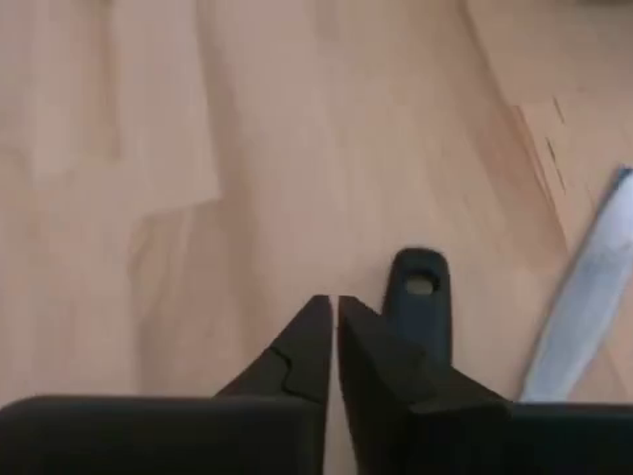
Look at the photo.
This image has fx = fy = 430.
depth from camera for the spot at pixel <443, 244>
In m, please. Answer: Roughly 0.183 m from the viewpoint.
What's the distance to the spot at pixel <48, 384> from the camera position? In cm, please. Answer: Roughly 17.5 cm from the viewpoint.
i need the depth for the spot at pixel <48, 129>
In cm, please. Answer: The spot at pixel <48, 129> sits about 21.5 cm away.
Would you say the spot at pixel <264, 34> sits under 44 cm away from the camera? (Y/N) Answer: Y
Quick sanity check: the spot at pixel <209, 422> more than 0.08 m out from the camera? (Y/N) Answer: N
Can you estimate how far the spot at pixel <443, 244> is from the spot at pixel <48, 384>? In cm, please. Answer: My estimate is 17.9 cm.
